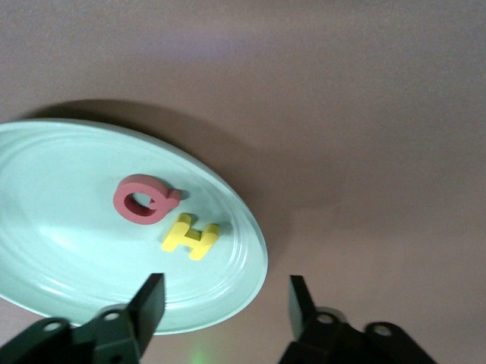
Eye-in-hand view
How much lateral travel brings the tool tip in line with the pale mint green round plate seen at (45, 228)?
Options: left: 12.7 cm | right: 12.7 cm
left: 12.7 cm
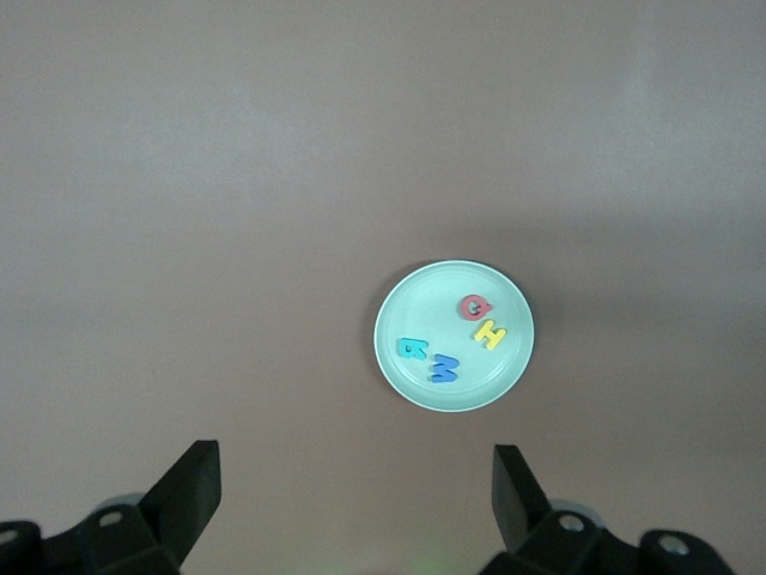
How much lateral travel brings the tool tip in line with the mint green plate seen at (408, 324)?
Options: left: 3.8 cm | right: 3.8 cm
right: 3.8 cm
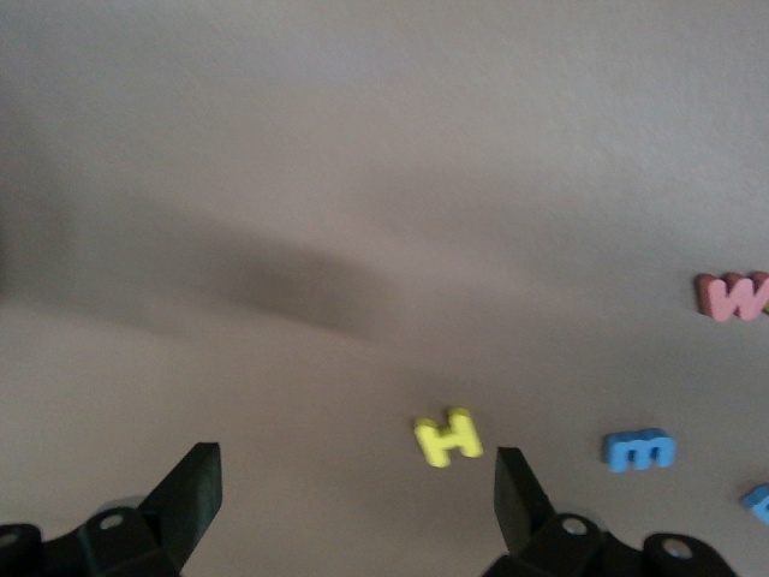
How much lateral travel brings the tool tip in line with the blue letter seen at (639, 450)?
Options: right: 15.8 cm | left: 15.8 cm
right: 15.8 cm
